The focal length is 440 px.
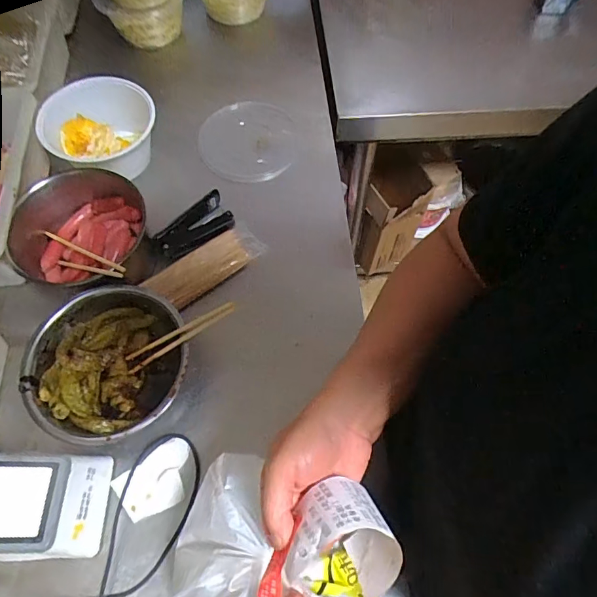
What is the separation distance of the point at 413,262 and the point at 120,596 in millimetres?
449

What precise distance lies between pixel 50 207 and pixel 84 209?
4.3cm

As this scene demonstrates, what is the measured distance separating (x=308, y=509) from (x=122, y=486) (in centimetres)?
28.4

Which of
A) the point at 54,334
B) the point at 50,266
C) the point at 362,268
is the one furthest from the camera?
the point at 362,268

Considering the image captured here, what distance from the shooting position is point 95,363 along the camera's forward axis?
0.54 meters

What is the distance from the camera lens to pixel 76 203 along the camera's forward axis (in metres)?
0.60

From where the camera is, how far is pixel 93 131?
676 mm

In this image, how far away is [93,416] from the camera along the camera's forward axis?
0.51 m

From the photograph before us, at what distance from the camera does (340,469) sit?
344 millimetres

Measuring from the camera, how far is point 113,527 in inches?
19.17

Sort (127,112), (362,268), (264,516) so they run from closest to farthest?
(264,516) < (127,112) < (362,268)

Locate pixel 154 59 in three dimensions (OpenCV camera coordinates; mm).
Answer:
(-276, -459, 848)

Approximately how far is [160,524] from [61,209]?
0.42m

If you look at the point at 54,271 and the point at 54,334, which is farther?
the point at 54,271

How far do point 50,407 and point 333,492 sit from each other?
347 mm

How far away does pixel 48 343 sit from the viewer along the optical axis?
20.54 inches

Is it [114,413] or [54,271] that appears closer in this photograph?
[114,413]

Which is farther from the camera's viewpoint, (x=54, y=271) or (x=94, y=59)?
(x=94, y=59)

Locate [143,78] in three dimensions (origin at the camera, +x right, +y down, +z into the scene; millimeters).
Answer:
(-316, -450, 901)

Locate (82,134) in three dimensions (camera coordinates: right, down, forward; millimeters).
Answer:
(-331, -252, 677)

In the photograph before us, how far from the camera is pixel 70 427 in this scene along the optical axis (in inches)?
19.48

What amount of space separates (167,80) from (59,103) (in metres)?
0.28

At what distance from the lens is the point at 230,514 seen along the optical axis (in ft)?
1.20
